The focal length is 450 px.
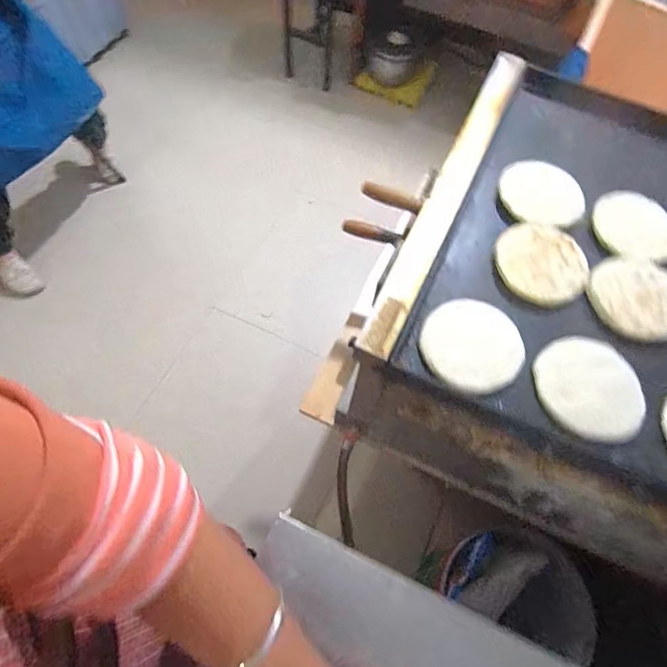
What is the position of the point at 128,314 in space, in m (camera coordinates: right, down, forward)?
(-0.682, -0.063, 1.528)

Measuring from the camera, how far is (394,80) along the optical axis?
1961 mm

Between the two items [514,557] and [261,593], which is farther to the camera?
[514,557]

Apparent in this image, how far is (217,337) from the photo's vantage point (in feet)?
4.97

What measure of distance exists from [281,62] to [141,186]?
35.65 inches

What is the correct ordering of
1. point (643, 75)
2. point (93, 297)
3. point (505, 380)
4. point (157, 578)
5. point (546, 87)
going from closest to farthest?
point (157, 578) → point (505, 380) → point (546, 87) → point (643, 75) → point (93, 297)

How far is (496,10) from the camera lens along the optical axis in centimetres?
159.8

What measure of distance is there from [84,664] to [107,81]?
212.4 centimetres

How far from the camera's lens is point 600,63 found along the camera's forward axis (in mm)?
1187

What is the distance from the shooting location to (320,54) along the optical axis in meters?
1.98

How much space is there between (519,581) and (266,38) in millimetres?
2249

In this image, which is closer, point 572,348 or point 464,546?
point 572,348

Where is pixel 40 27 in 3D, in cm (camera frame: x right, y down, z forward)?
(-73.4, -76.6, 115.6)

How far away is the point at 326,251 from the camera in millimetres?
1634

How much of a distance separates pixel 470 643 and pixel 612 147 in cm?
83.6

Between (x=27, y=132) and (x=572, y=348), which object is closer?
(x=572, y=348)

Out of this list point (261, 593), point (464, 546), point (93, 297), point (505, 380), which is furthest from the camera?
point (93, 297)

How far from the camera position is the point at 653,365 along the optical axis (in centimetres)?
56.5

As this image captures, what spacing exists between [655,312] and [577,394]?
0.18m

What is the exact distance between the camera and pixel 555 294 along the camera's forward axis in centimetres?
59.3

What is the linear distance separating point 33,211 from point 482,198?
1.61 metres

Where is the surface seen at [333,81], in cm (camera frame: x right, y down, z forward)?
(0.1, -113.7, 204.1)

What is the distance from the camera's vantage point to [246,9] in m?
2.02
